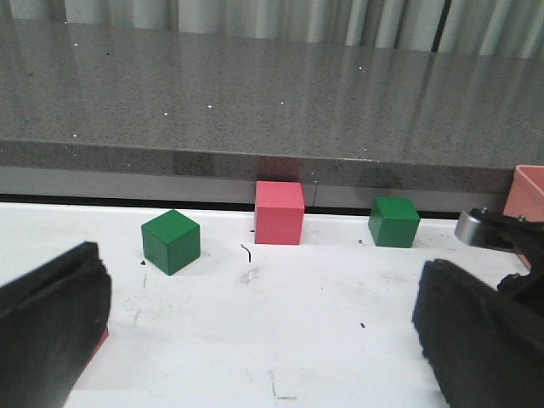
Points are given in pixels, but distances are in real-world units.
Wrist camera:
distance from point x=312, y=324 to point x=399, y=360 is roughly 9.0 cm
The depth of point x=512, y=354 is 7.0 cm.
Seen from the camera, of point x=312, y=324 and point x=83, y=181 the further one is point x=83, y=181.
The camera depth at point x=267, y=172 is 56.4 cm.
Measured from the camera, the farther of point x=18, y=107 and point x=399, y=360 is point x=18, y=107.
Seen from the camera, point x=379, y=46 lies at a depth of 112.9 cm.
